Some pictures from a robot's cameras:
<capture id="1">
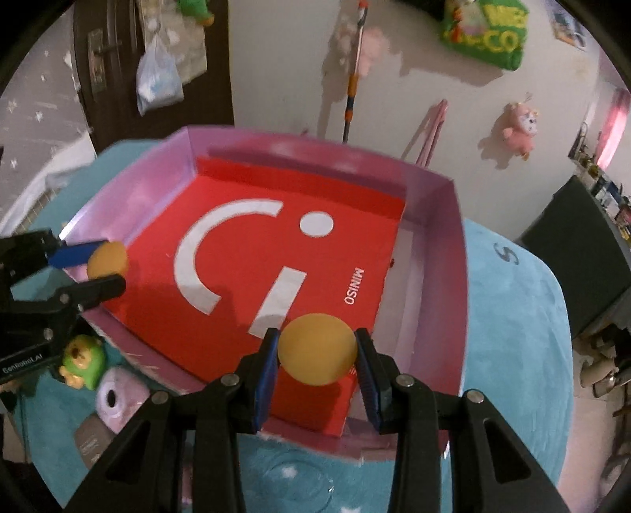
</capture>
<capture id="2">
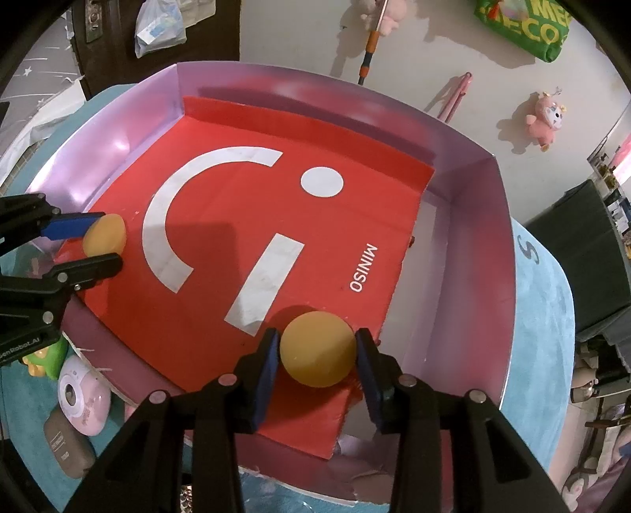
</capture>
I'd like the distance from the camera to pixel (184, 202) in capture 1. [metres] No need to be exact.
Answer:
~0.25 meters
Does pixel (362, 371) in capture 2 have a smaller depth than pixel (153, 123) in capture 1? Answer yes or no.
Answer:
yes
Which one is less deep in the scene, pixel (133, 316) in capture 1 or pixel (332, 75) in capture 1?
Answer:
pixel (133, 316) in capture 1
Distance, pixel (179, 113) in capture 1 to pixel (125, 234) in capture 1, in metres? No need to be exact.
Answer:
~0.96 meters
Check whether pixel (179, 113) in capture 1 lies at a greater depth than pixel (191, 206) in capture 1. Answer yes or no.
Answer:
yes
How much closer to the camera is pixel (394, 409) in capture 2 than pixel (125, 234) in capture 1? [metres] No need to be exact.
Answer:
0.14 meters
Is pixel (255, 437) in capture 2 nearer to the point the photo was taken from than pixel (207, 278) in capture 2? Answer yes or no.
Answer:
yes
